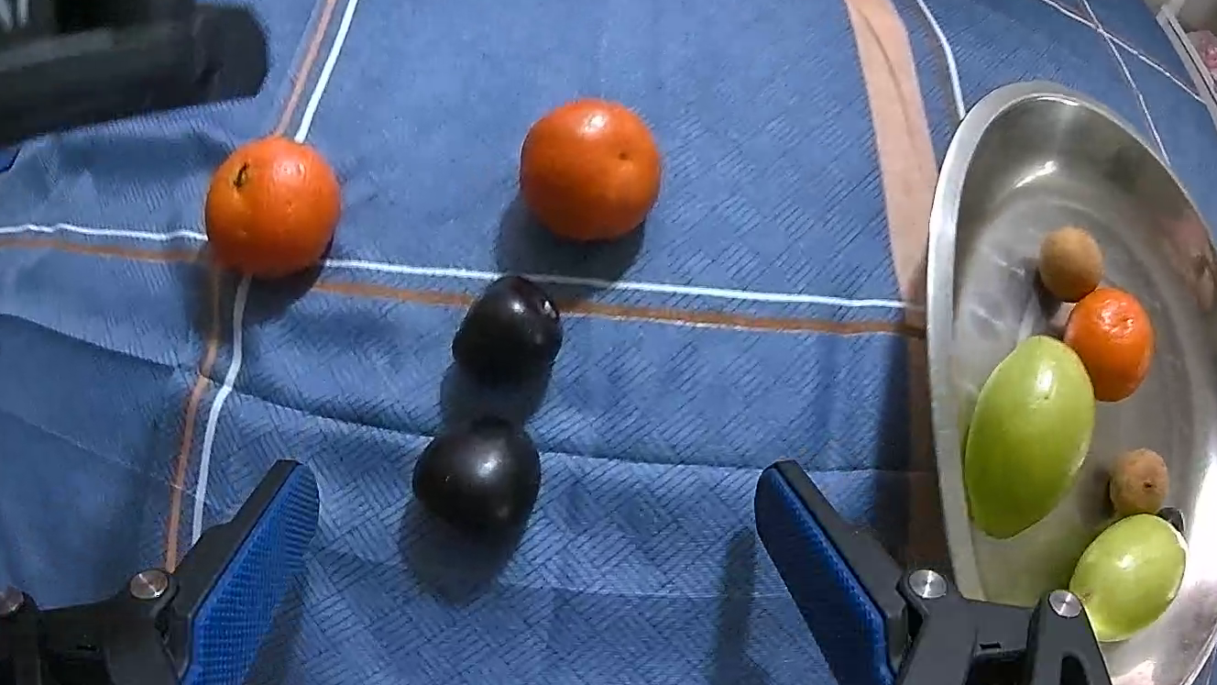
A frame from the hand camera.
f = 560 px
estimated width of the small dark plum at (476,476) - 0.03 m.
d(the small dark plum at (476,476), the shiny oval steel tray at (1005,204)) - 0.19 m.
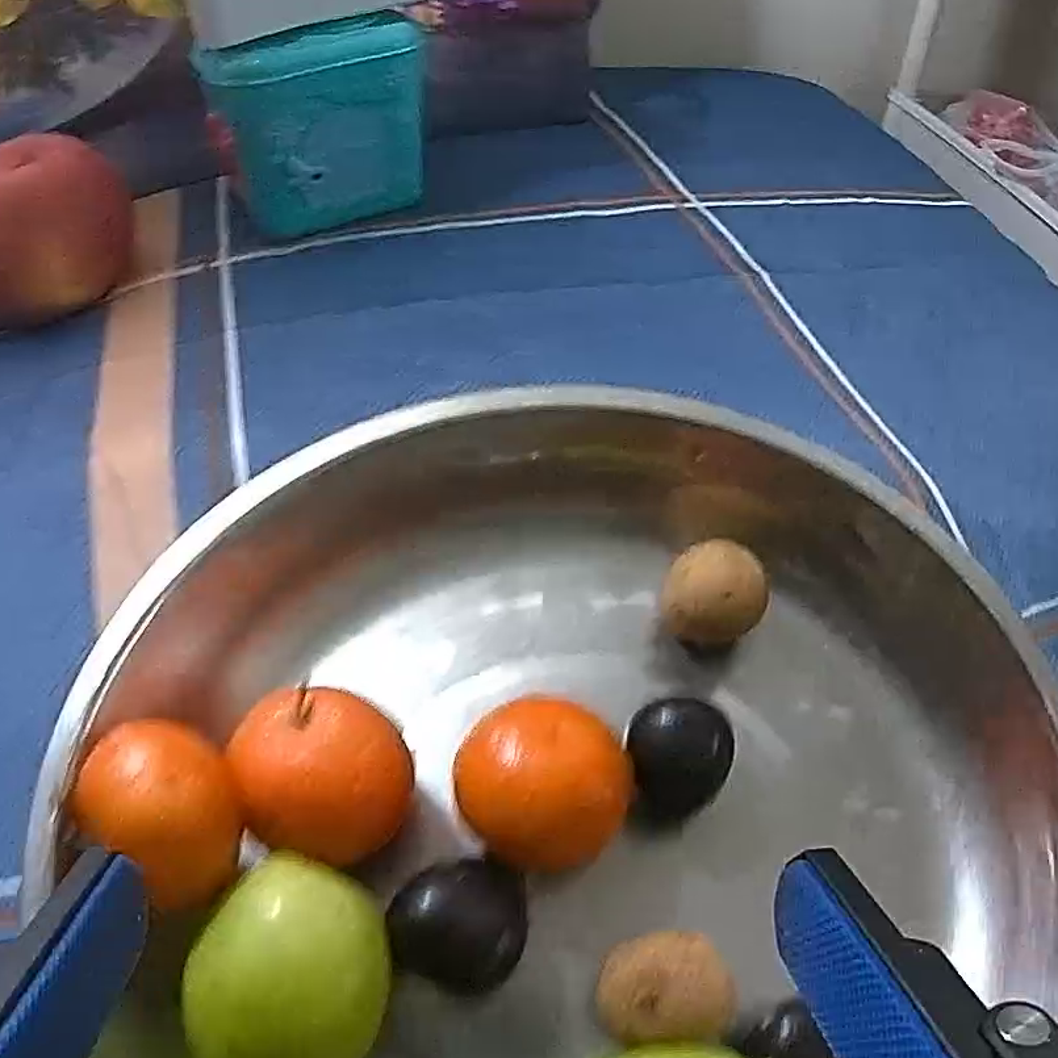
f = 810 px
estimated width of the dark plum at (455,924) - 0.03 m.
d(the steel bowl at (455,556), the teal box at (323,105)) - 0.19 m.
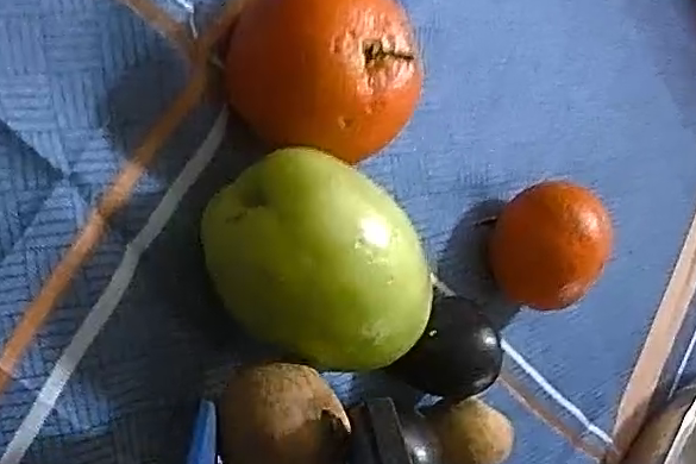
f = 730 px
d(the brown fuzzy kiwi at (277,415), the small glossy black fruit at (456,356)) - 0.06 m.
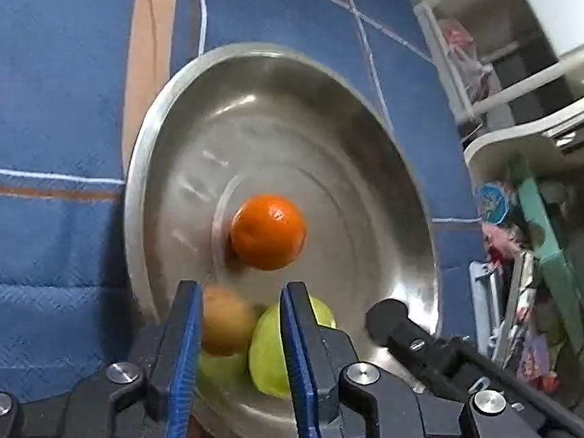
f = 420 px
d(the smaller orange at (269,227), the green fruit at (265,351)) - 0.06 m.
